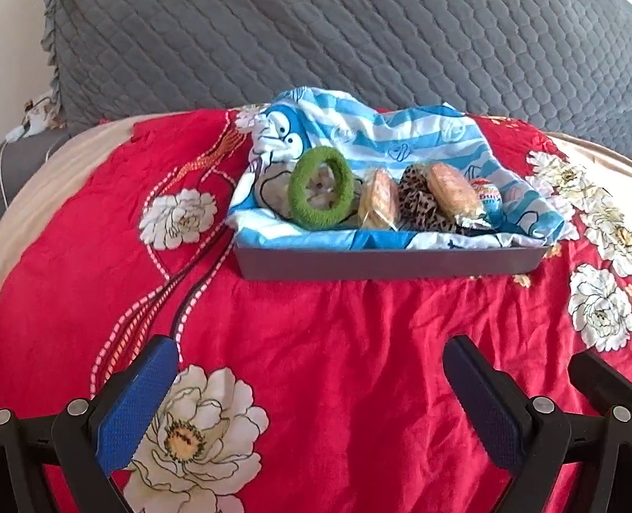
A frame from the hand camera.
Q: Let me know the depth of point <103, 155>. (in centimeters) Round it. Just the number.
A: 42
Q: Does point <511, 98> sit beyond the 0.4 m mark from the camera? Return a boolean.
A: true
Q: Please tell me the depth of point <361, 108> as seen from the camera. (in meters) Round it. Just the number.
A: 0.39
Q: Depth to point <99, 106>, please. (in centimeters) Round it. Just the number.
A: 55
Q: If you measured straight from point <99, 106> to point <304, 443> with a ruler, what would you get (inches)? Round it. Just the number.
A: 30
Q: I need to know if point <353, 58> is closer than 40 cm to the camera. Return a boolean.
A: false
